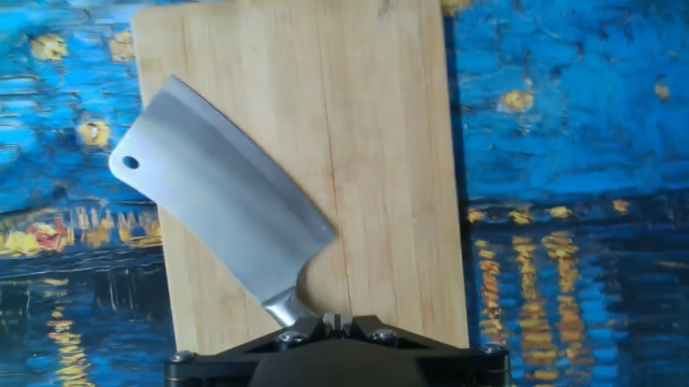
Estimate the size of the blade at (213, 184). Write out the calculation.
Physical size ~ 16.7 cm
Edge pixels: (138, 118), (304, 263)
Size in pixels = sqrt((304 - 138)**2 + (263 - 118)**2) = 220 px
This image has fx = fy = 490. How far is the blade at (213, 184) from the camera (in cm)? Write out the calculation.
Depth = focal length * physical size / size in pixels = 490 * 16.7 / 220 = 37.2 cm
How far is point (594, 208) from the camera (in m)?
0.414
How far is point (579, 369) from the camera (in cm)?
42.3
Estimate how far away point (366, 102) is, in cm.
37.8
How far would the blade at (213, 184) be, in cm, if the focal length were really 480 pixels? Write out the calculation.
Depth = focal length * physical size / size in pixels = 480 * 16.7 / 220 = 36.4 cm
